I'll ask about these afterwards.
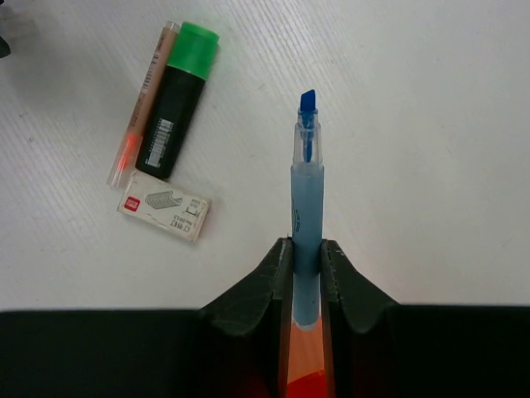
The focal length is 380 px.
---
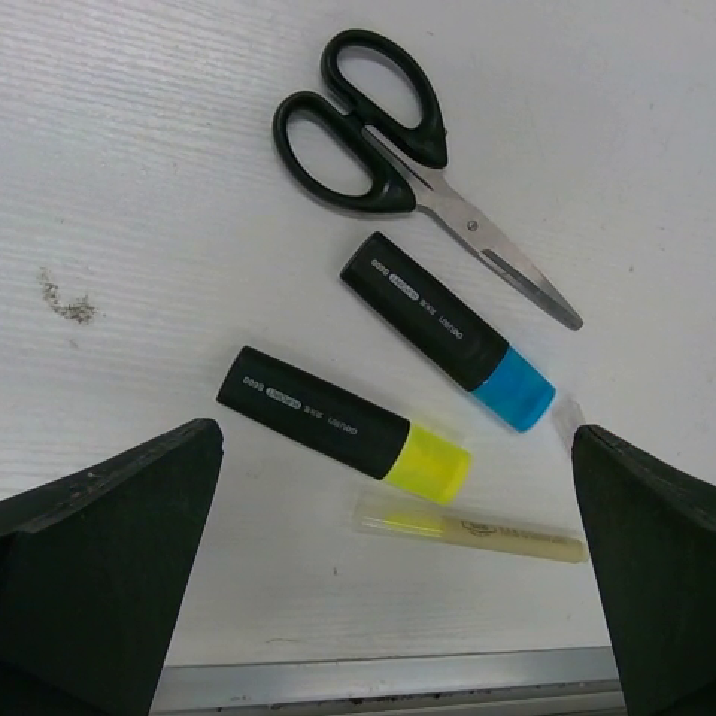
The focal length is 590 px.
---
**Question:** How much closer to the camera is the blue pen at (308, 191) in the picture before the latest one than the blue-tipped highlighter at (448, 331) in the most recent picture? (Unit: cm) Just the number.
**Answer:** 11.2

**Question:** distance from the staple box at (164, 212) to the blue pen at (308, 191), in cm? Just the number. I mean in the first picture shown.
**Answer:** 16.2

